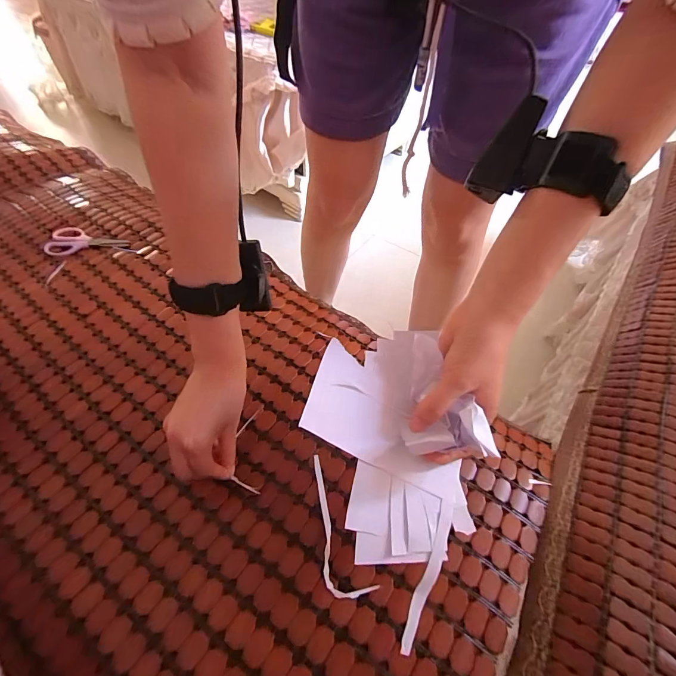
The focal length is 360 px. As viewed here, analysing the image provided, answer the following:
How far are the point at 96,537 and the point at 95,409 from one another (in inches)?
5.18

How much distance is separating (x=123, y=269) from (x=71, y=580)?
379mm

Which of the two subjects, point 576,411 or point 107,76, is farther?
point 107,76

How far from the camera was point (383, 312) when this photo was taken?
116.4cm

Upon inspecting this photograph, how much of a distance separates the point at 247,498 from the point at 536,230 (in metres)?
0.33

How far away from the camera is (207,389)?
318 mm

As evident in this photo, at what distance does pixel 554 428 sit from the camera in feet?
1.86

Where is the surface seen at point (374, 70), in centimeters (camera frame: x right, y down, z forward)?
(4.1, -29.7, 39.9)

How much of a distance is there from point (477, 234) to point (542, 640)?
1.535 ft

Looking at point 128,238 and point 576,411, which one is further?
point 128,238

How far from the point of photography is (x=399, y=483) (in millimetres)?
268

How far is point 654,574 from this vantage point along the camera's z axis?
0.30 meters

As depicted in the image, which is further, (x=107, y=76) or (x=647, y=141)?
(x=107, y=76)

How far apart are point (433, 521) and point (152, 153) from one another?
13.21 inches

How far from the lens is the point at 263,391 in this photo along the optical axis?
413 millimetres

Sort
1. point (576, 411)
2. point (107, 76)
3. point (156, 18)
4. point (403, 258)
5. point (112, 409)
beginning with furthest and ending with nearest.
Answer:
point (107, 76) > point (403, 258) > point (576, 411) > point (112, 409) > point (156, 18)

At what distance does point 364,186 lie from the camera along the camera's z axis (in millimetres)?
540

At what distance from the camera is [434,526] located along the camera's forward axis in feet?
0.88

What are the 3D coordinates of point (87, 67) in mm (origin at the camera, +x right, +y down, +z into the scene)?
(-975, -1051, 1399)

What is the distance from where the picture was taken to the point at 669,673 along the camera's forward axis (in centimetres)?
26.1

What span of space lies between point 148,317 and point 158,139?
271 millimetres

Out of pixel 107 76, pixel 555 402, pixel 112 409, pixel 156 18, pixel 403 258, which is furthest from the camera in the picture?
pixel 107 76

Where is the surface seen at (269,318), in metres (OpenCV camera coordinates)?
(-0.090, -0.026, 0.476)
